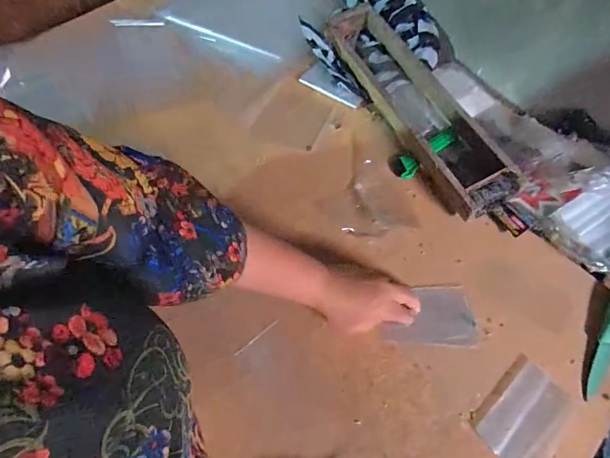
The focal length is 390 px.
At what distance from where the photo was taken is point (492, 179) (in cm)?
51.7

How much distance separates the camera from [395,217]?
0.549 metres

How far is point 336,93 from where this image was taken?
657 mm

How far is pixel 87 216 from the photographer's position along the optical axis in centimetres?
24.0

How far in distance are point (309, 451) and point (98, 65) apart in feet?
2.105

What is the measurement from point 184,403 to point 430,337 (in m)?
0.319

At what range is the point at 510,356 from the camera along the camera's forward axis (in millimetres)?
463

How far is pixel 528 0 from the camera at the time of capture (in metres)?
0.544

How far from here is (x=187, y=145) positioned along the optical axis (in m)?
0.610

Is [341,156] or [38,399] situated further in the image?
[341,156]

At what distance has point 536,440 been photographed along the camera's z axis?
0.419 meters

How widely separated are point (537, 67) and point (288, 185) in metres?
0.419

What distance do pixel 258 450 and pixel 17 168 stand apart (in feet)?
1.166

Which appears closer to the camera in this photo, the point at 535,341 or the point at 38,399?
the point at 38,399

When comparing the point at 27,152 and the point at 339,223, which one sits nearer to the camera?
the point at 27,152

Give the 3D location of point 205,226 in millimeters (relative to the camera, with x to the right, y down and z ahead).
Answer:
(-93, -2, 359)

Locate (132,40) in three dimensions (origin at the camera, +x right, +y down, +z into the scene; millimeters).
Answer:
(-300, -329, 674)

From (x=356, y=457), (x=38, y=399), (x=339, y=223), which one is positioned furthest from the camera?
(x=339, y=223)

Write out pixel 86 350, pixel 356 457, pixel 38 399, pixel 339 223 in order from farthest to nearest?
pixel 339 223
pixel 356 457
pixel 86 350
pixel 38 399

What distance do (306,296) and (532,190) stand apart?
37.2cm

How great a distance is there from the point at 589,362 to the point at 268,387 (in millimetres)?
380

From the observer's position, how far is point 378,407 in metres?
0.435

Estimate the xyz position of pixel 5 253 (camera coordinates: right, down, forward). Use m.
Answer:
(-0.140, 0.012, 0.181)
